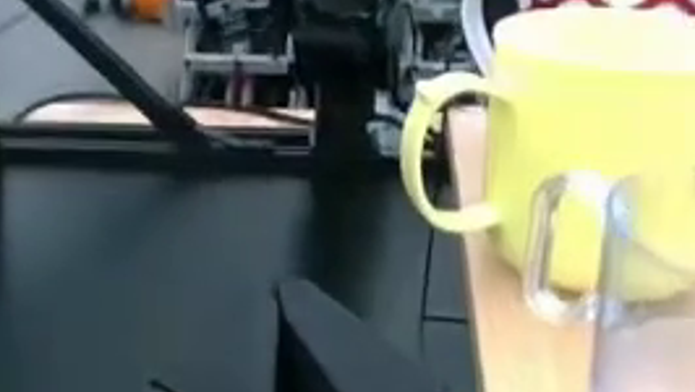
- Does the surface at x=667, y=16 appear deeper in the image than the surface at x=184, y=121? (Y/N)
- N
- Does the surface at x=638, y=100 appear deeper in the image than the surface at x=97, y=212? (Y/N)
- N
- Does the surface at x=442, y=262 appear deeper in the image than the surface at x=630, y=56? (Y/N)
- Y
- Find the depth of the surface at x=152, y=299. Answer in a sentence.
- The surface at x=152, y=299 has a depth from the camera of 0.57 meters.
